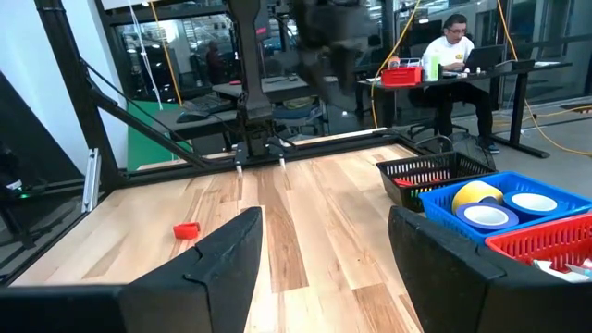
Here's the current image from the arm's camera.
Between the person at (x=455, y=42) and pixel (x=561, y=275), the lens is nearest to pixel (x=561, y=275).
From the lens, pixel (x=129, y=39) is about 9.7ft away.
The distance between the camera and pixel (x=58, y=133) comes out to 9.4ft.
The z-distance from the camera to pixel (x=360, y=178) is 2.0ft.
Taking depth into account, pixel (x=58, y=133) and the person at (x=455, y=42) are 12.3ft apart.
The additional distance from the camera to pixel (x=402, y=118), beyond pixel (x=336, y=178), is 9.2ft.
The scene depth at pixel (x=493, y=66) is 8.5ft.
